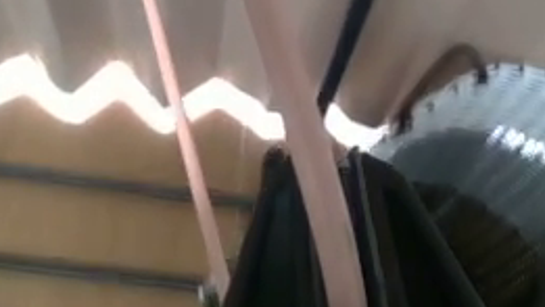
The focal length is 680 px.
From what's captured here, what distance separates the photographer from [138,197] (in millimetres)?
1158

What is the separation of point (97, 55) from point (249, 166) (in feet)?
1.050

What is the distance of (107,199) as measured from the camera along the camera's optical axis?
3.775 ft

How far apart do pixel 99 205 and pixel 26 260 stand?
14.6cm

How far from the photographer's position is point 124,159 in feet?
3.894

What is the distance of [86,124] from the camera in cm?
121.2

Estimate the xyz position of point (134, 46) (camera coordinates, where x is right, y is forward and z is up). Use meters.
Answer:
(-0.221, 1.117, 0.170)

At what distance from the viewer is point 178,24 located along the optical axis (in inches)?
41.41

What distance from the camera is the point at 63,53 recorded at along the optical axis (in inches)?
44.29

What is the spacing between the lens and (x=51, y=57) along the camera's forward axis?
114.5 cm

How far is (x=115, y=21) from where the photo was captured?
1.073 m

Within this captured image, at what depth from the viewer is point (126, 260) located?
110.3 centimetres

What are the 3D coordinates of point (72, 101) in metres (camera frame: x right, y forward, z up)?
(-0.354, 1.221, 0.090)

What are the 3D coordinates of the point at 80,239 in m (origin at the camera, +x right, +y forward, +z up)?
(-0.314, 1.112, -0.143)
